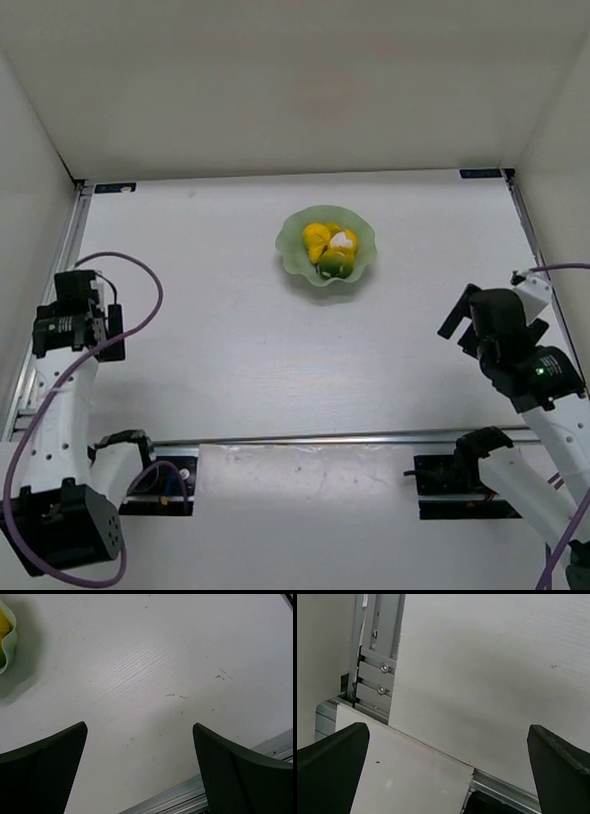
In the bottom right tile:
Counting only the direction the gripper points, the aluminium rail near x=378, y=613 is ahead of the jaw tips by 8 in.
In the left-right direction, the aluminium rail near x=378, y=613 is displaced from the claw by 3 in to the left.
